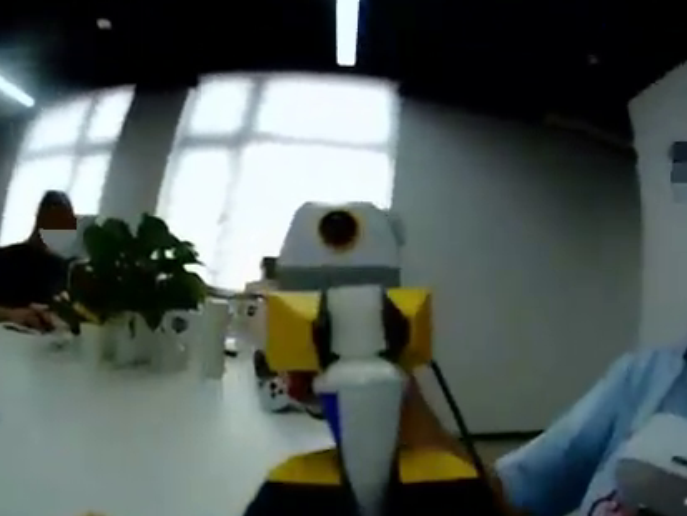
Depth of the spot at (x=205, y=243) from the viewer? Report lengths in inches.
97.4 inches
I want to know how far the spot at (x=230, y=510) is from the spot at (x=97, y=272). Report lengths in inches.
27.2 inches
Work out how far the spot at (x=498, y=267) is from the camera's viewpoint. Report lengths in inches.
92.4 inches
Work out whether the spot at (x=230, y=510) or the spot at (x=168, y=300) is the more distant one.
the spot at (x=168, y=300)
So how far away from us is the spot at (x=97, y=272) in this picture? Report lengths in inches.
27.2 inches
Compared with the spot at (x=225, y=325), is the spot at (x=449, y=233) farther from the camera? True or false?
true
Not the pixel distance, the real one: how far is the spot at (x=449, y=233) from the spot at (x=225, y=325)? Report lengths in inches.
76.5 inches
